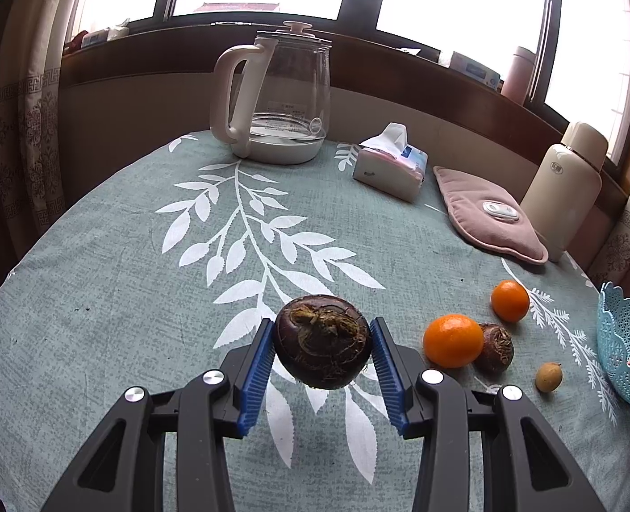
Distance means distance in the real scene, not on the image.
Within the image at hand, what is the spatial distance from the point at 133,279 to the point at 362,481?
0.623 ft

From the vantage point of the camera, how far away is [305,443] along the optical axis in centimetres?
11.5

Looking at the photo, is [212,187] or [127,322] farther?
[212,187]

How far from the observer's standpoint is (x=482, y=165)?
52.7 centimetres

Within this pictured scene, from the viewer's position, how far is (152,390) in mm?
115

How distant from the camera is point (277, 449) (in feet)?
0.362

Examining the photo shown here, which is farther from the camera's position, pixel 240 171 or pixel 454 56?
pixel 454 56

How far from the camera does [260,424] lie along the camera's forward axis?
0.119m

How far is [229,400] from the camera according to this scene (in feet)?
0.224

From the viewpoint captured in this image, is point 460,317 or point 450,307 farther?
point 450,307

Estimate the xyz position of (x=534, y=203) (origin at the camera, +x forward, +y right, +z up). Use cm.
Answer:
(34.9, 36.9, 8.8)

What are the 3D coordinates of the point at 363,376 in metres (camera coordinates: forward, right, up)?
(0.154, 0.029, -0.073)

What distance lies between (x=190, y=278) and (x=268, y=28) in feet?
1.733

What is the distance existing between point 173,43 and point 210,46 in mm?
100

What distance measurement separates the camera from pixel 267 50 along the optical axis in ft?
0.880

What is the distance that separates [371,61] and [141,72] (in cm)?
52.8

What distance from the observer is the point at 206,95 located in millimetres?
485

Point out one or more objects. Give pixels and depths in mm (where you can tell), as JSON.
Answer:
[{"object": "small yellowish fruit", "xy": [549, 376]}, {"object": "dark brown bulb-like fruit", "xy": [323, 342], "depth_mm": 102}, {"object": "glass kettle", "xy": [281, 103]}, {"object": "round table", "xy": [102, 317], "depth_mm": 134}, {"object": "tissue pack", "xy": [390, 168], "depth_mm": 341}, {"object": "smaller brown fruit", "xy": [498, 347], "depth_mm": 161}]
